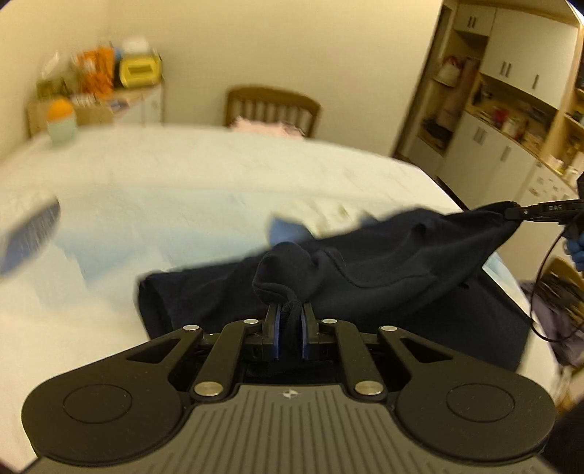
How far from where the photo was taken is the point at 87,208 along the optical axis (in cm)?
31.5

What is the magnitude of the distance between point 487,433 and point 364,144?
5.080ft

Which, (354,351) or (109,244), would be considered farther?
(109,244)

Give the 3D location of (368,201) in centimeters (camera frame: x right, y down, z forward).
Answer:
(13.3, -7.2, 44.9)

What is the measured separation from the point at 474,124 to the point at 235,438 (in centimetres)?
304.8

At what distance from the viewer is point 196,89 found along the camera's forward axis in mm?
1116

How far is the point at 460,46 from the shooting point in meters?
1.954

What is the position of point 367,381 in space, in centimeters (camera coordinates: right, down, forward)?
(2.0, 3.5, 6.1)

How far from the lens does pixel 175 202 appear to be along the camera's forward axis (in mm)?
358

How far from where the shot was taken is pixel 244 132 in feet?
1.870

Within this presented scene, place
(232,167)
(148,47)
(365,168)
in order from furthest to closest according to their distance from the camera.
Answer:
(148,47) > (365,168) > (232,167)

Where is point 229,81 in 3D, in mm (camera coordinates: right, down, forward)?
(-281, -766, 1112)

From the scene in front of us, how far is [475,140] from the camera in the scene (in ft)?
6.972

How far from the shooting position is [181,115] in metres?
1.197

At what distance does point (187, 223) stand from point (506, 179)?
2.534m

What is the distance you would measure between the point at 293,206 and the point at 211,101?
107.5cm

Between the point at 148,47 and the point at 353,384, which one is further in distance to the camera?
the point at 148,47

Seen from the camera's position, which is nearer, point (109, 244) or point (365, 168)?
point (109, 244)

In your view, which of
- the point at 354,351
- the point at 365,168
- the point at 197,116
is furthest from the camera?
the point at 197,116

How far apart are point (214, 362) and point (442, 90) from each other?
3404 millimetres

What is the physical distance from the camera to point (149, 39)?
0.884m

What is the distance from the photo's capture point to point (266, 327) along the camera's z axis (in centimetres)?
11.0

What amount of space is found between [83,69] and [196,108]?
640mm
